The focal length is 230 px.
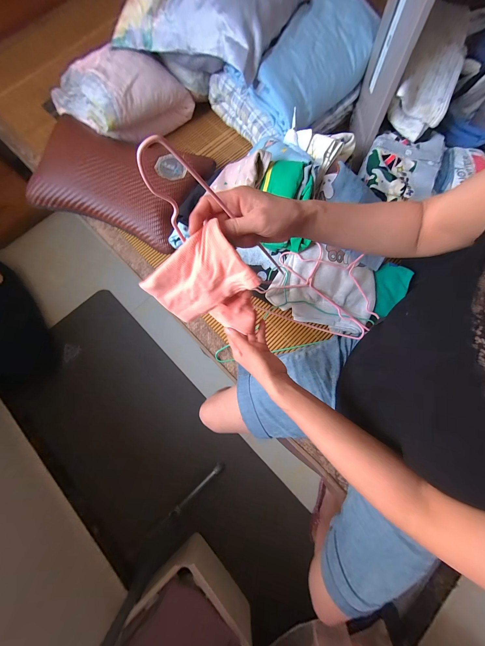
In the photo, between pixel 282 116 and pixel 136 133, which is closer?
pixel 282 116

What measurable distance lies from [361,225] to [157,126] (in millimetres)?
730

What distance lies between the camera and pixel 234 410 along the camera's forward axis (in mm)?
488

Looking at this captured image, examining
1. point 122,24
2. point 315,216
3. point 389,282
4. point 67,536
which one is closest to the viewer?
point 315,216

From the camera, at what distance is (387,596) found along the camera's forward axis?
40.2cm

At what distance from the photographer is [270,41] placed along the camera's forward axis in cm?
57.6

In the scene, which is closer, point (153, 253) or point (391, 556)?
point (391, 556)

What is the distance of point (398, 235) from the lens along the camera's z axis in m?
0.32

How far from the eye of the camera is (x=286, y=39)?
54.6 cm

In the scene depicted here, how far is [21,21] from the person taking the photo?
36.27 inches

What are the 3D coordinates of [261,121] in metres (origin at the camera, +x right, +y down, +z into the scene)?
(0.051, -0.542, 0.605)

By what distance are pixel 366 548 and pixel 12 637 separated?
98.1cm

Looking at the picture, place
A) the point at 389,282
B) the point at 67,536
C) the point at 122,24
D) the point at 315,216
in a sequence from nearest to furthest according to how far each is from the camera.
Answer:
the point at 315,216 < the point at 389,282 < the point at 122,24 < the point at 67,536

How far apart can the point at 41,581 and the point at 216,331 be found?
3.383 feet

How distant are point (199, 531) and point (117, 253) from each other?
3.441 feet

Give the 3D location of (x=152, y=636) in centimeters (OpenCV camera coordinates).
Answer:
(-26.5, 92.0, 66.2)

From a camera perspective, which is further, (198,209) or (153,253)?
(153,253)

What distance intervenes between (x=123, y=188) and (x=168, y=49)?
0.37 m

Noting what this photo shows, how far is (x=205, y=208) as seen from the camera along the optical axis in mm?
251

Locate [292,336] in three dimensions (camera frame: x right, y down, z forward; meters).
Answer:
(0.125, 0.035, 0.570)

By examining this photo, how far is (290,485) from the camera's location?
3.031ft

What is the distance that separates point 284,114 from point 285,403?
69.2 cm

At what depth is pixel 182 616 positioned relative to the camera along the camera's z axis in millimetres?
697
